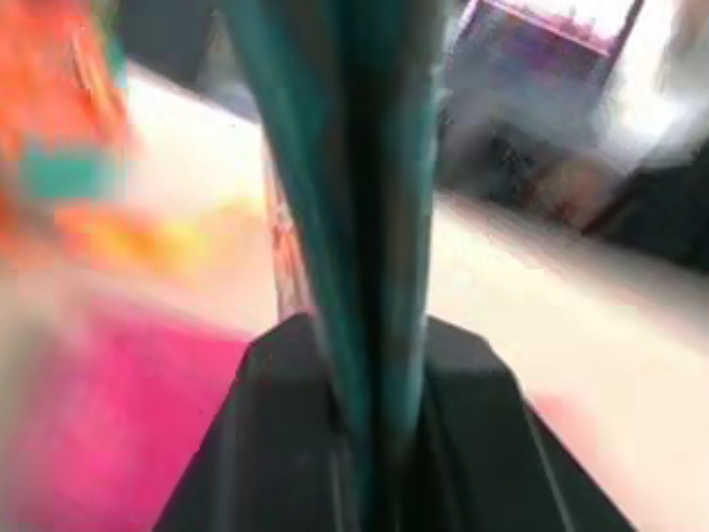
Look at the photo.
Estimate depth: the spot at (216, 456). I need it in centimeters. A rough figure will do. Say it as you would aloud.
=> Six centimetres
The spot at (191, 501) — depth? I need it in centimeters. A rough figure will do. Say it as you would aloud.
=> Six centimetres
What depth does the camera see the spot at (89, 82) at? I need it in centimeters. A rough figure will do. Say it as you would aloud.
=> Thirty-five centimetres
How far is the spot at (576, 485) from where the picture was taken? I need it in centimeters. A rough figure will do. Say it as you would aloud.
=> Seven centimetres
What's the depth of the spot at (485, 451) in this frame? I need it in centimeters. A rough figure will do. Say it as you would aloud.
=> Seven centimetres
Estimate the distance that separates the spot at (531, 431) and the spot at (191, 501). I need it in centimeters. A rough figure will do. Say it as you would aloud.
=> Three centimetres
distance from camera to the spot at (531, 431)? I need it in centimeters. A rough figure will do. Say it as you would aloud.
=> Seven centimetres
